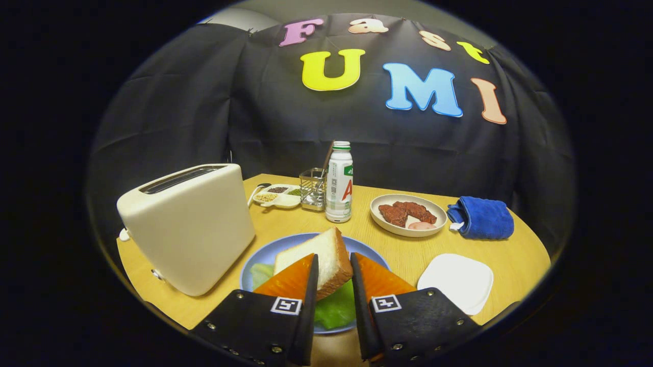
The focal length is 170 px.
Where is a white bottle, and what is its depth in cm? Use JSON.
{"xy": [340, 183], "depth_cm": 37.1}
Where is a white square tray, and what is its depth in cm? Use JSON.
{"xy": [456, 280], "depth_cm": 17.3}
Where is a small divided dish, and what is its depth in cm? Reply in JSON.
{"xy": [278, 195], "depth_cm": 52.5}
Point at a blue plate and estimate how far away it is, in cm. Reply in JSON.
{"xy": [270, 248], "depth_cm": 23.7}
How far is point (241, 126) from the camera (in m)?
0.81
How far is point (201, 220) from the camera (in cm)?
16.0
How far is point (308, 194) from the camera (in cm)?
47.9
